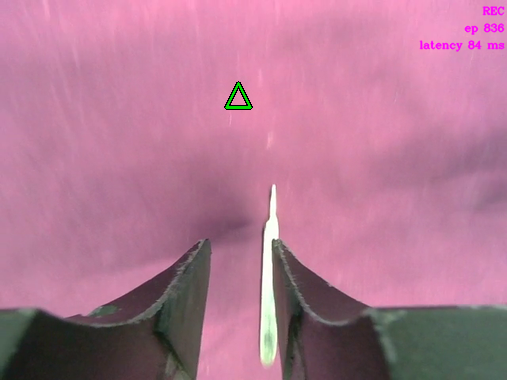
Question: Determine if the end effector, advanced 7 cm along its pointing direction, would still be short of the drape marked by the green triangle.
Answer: No

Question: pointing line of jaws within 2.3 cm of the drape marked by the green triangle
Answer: No

